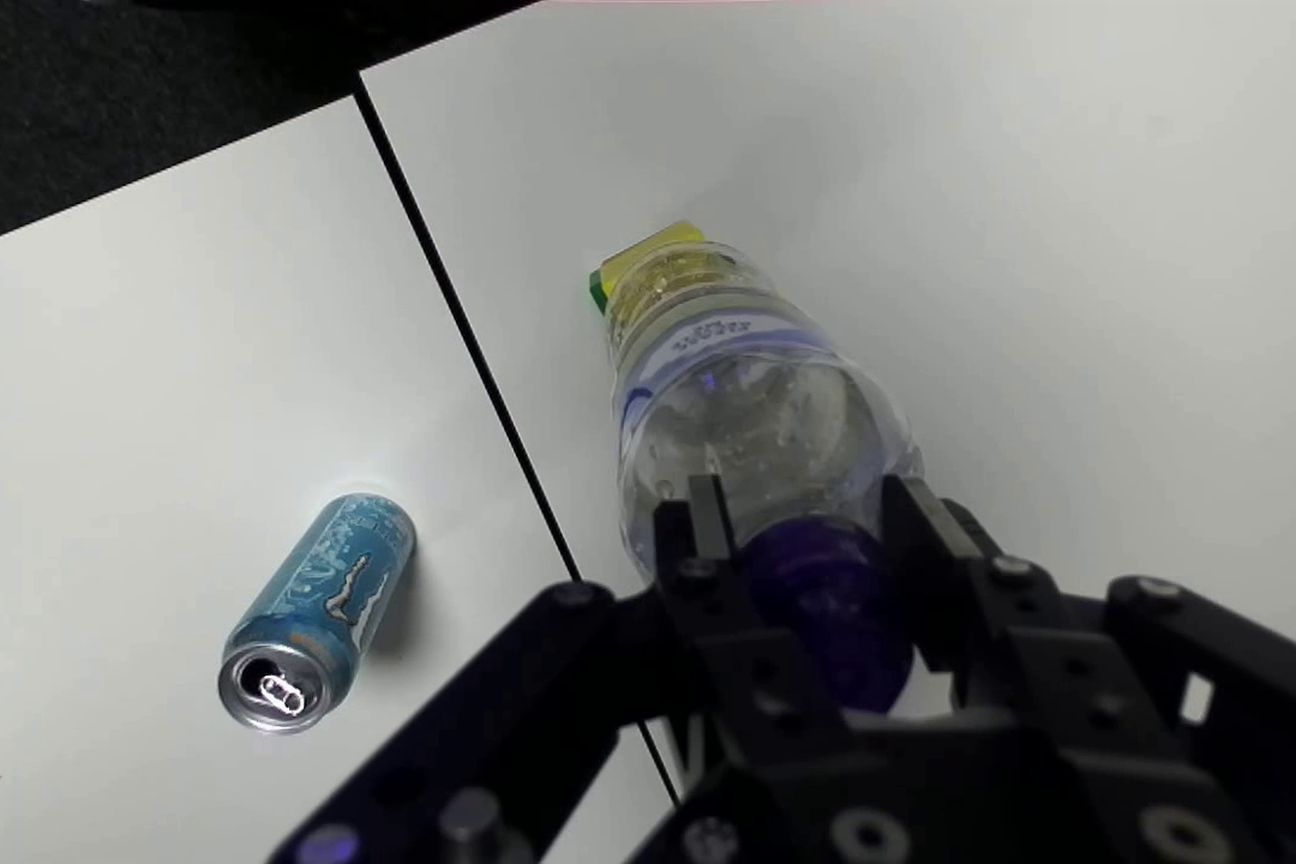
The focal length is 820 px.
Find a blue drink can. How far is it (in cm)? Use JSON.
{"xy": [301, 637], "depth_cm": 40.1}
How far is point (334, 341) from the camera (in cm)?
51.0
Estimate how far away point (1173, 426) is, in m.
0.561
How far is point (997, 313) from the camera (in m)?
0.526
